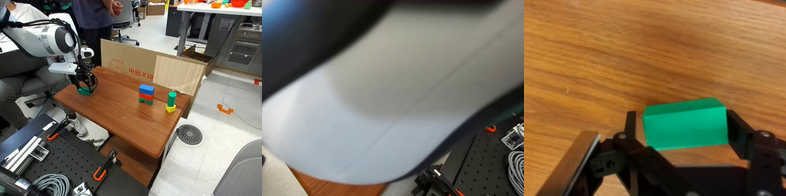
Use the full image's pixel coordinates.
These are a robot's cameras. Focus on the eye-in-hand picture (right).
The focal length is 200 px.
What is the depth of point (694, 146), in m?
0.148
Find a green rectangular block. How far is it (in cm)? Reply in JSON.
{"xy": [686, 128], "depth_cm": 14.7}
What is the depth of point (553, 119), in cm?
20.8
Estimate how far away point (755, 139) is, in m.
0.117
